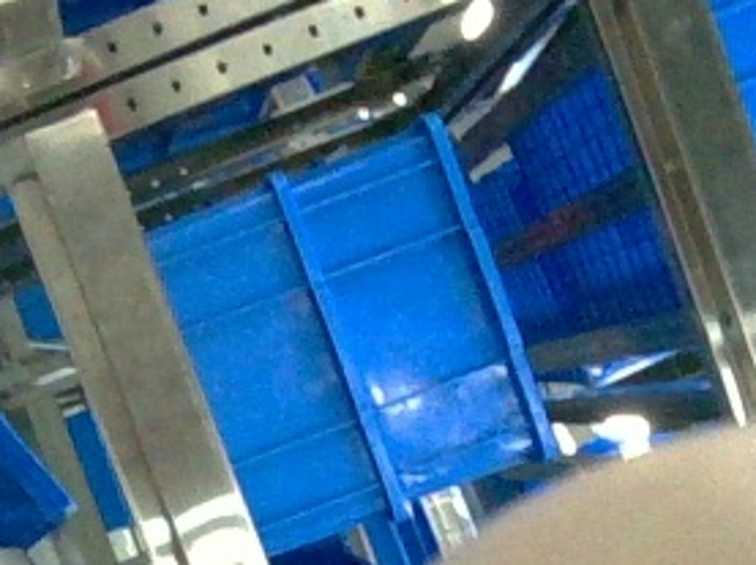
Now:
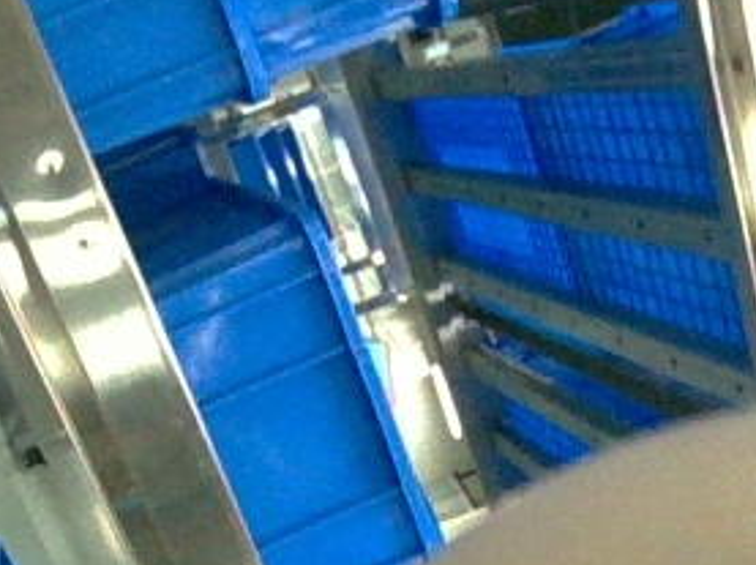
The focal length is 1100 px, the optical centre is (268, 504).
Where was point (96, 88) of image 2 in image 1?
[272, 508]
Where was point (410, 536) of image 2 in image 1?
out of view
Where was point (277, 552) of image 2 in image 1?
out of view
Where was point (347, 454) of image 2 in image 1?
out of view
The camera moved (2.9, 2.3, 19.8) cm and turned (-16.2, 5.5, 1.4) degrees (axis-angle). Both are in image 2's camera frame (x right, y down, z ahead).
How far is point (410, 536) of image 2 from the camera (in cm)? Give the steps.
Match in image 1: out of view, so can't triangulate
Depth by eye ≈ 96.9 cm
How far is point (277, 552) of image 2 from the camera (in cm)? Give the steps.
Match in image 1: out of view, so can't triangulate
Depth by eye ≈ 95.9 cm
